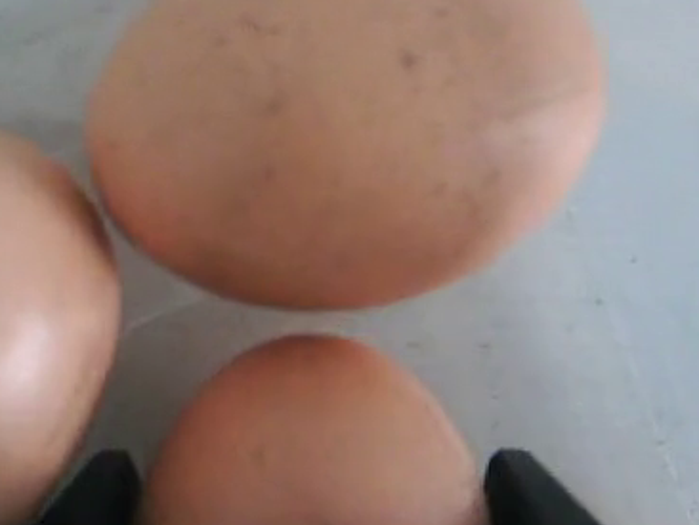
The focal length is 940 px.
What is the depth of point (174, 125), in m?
0.086
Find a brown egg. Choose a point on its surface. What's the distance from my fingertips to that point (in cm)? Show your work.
Where the fingertips would meet: pixel (312, 520), depth ≈ 12.0 cm
Brown egg: pixel (354, 100), depth ≈ 8.3 cm
Ahead = object depth − fingertip depth = 8.3 − 12.0 = -3.7 cm
Right of the fingertips ≈ 0.4 cm
Down from the fingertips ≈ -4.7 cm
Total distance = √(ahead² + right² + down²) = √((-3.7)² + 0.4² + (-4.7)²) = 6.0 cm
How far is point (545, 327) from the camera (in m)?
0.139
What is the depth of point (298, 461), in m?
0.088
